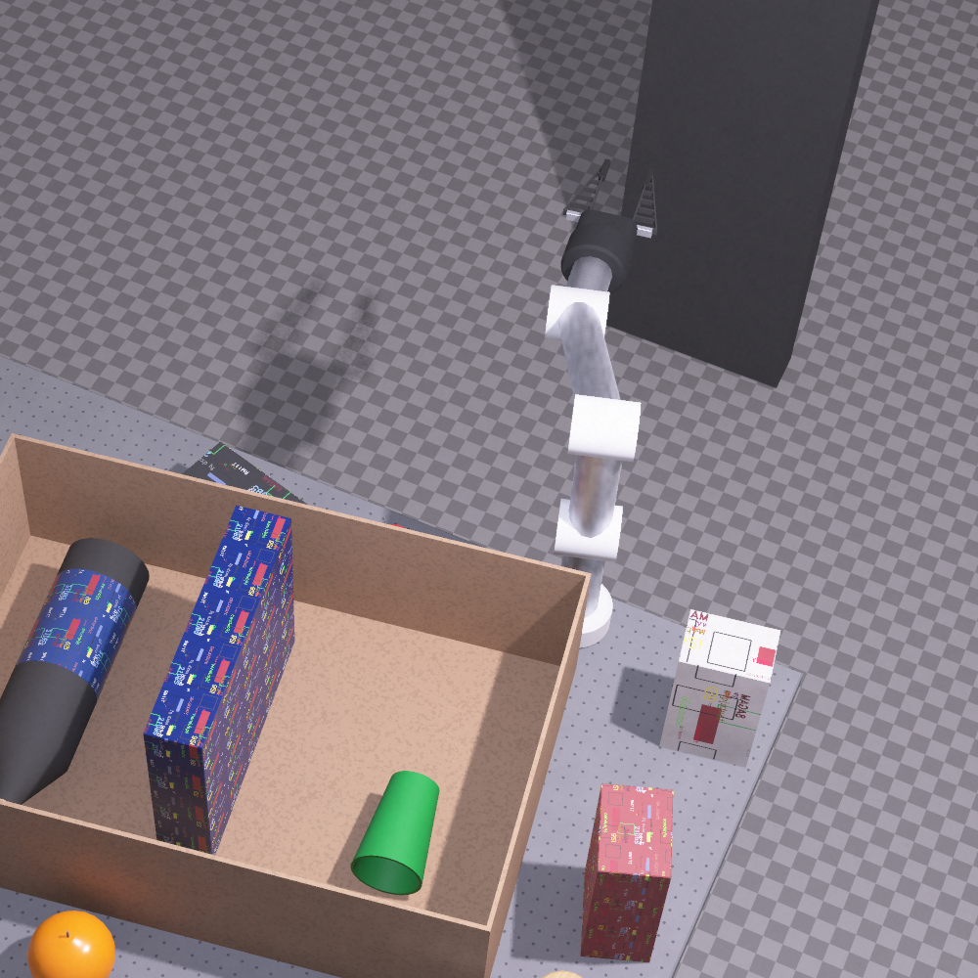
measured depth of the box near (720, 688) (feet)	7
distance camera to pixel (205, 869) (feet)	7
camera depth of the cup near (398, 835) (feet)	7
which nearer pixel (624, 869) vs pixel (849, 604)	pixel (624, 869)
Distance (the cup near (398, 835), the box near (720, 688)) (feet)	1
dist pixel (818, 302) to pixel (624, 869) (feet)	6
camera range to pixel (818, 302) (feet)	13
depth of pixel (31, 701) (feet)	7
